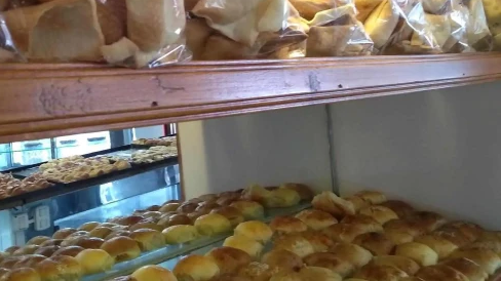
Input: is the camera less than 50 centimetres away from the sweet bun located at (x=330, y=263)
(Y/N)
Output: N
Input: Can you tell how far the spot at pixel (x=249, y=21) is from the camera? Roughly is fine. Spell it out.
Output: eighty-one centimetres
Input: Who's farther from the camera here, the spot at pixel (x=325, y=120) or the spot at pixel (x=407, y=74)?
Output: the spot at pixel (x=325, y=120)
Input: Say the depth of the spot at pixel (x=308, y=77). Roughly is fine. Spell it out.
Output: eighty-five centimetres
